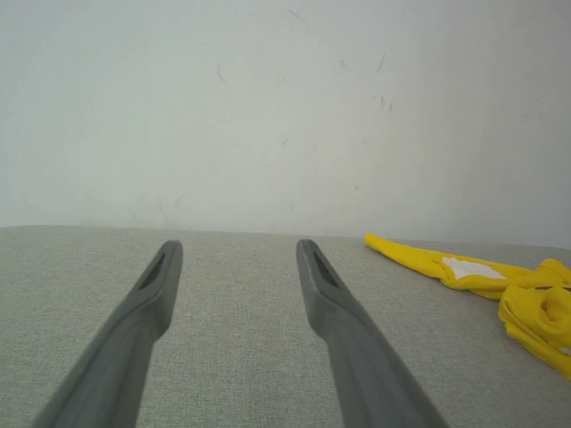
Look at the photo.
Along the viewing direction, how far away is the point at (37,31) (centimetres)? Depth: 41.1 cm.
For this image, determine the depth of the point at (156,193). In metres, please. About 0.565 m from the camera.
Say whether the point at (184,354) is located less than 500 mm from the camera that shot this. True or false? True
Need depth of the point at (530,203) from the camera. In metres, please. It's 0.676 m away.
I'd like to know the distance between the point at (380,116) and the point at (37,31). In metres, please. That's roughly 0.600 m.
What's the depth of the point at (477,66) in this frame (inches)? Somewhere near 20.8 in.
